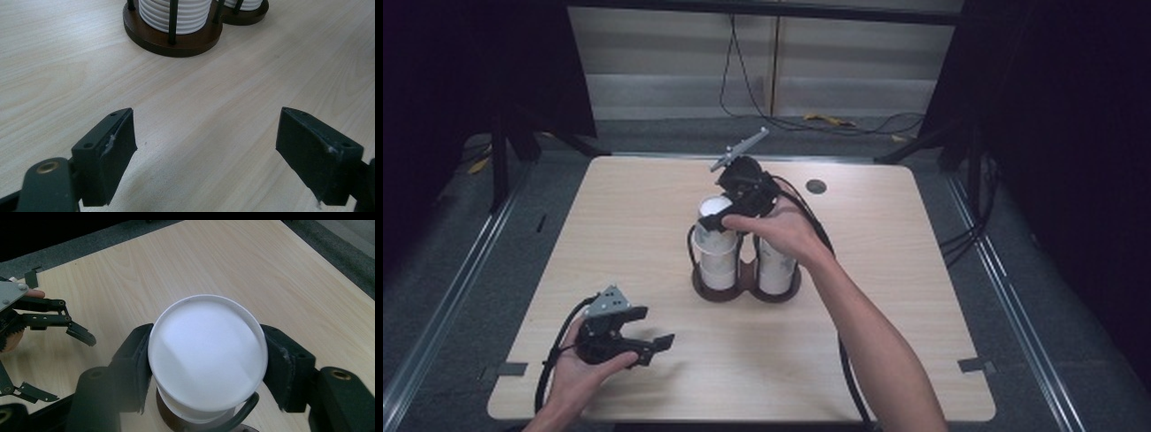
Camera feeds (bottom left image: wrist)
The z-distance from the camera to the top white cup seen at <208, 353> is 8 cm.
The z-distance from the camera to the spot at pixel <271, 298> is 34 cm.
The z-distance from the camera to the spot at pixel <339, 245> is 125 cm.
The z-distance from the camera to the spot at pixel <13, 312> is 21 cm.
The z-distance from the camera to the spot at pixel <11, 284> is 17 cm.
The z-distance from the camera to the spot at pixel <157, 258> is 39 cm.
